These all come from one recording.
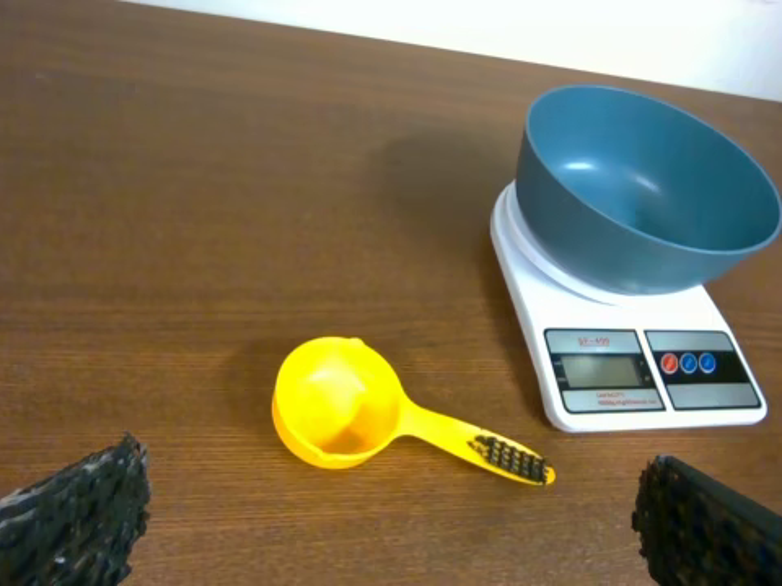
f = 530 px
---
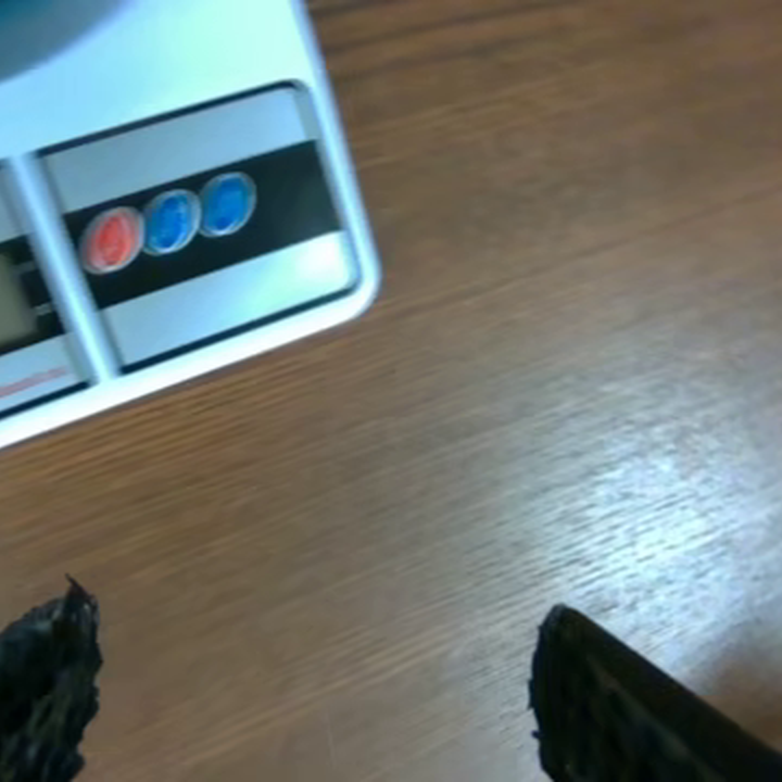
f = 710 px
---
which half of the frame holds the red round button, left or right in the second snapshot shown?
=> left
